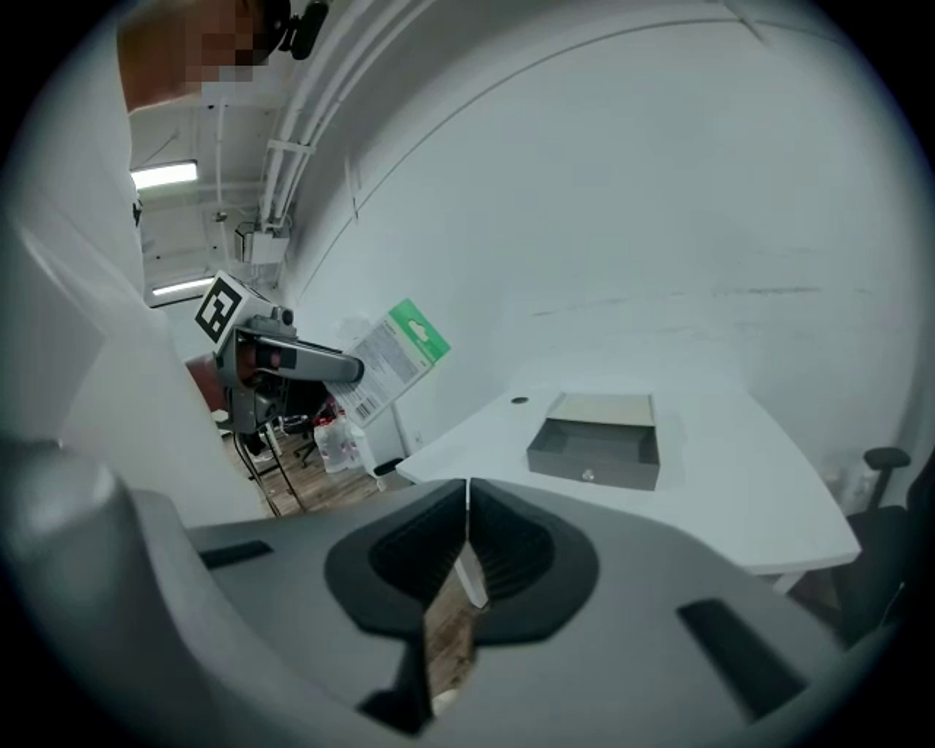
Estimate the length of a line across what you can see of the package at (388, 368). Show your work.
Real size: about 7.0 cm
Edge pixels: (360, 336), (407, 389)
Size in the image = sqrt((407 - 360)^2 + (389 - 336)^2) = 71 px
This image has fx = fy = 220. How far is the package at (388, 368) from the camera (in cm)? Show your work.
Distance = focal length * real size / size in the image = 220 * 7.0 / 71 = 21.7 cm
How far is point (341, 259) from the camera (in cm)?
147.4
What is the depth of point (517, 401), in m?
0.738
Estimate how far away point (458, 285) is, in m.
0.900
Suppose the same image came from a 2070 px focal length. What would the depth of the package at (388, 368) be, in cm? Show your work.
Distance = focal length * real size / size in the image = 2070 * 7.0 / 71 = 204.1 cm
